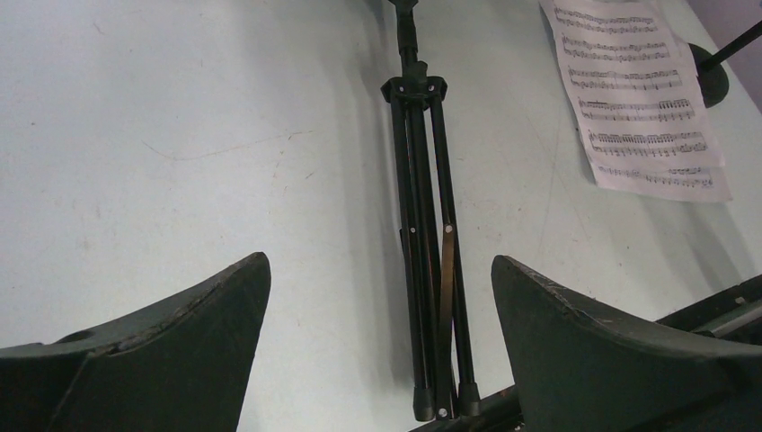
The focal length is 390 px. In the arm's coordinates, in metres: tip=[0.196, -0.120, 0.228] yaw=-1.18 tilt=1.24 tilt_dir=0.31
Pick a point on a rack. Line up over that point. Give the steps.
Rack: pixel (427, 270)
Where the gripper would land: (327, 318)
Error right in the image ≈ 0.083 m
Error up in the image ≈ 0.039 m
Image right, in the arm's axes = (cos(yaw), sin(yaw)) = (cos(-1.18), sin(-1.18)) = (0.381, -0.925)
Image up, in the arm's axes = (-sin(yaw), cos(yaw)) = (0.925, 0.381)
Move = error right × image right + error up × image up = 0.083 × (0.381, -0.925) + 0.039 × (0.925, 0.381) = (0.068, -0.062) m
Target = tip + move = (0.196, -0.120) + (0.068, -0.062) = (0.264, -0.182) m
Distance to move = √(0.068² + (-0.062)²) = 0.092 m
Already lined up (within 0.02 m)? 0.092 ≥ 0.02, so no
